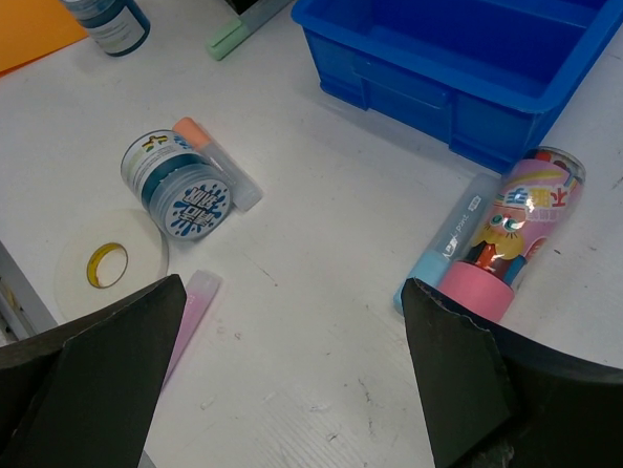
**Tearing strips off a print of this image starting at its top, which of the pink highlighter located at (196, 304) or the pink tube located at (519, 226) is torn away first?**
The pink tube.

**Rotate this image 180 degrees: would the jar located at (178, 189) then appear lower than the pink highlighter located at (196, 304)?**
Yes.

**If the pink tube located at (519, 226) were pushed directly away from the centre of the photo, which way would it move in the image, right or left?**
Right.

**Shifting the gripper to the camera's left: is that moving closer to the blue marker located at (446, 248)?**
No.

**Someone meant to say 'the left one' of the blue marker located at (446, 248) and the jar located at (178, 189), as the camera sees them, but said 'the right one' by mistake. Which did they intend, the jar located at (178, 189) or the blue marker located at (446, 248)?**
The jar.

**If the jar located at (178, 189) and the pink tube located at (519, 226) were both pushed rightward across the camera's view, which of the jar located at (178, 189) or the pink tube located at (519, 226) would be in the lead?**
The pink tube.

